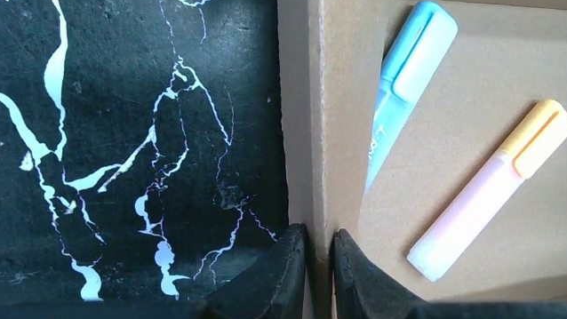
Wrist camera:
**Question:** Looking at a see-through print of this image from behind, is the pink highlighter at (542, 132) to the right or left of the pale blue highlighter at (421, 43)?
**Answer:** Left

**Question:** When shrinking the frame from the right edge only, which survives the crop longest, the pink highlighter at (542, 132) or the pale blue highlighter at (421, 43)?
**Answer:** The pale blue highlighter

